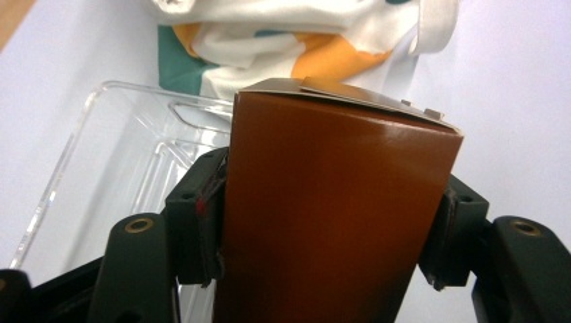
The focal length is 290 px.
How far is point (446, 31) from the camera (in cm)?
19.4
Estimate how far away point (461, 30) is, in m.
0.258
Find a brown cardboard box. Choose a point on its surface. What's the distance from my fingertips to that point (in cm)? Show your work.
Where the fingertips would meet: pixel (310, 181), depth ≈ 11.4 cm
Brown cardboard box: pixel (341, 158), depth ≈ 7.0 cm
Forward = object depth - fingertip depth = 7.0 - 11.4 = -4.4 cm
Right of the fingertips ≈ 0.4 cm
Down from the fingertips ≈ -0.8 cm
Distance = √(forward² + right² + down²) = √((-4.4)² + 0.4² + (-0.8)²) = 4.5 cm
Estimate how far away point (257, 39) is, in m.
0.212
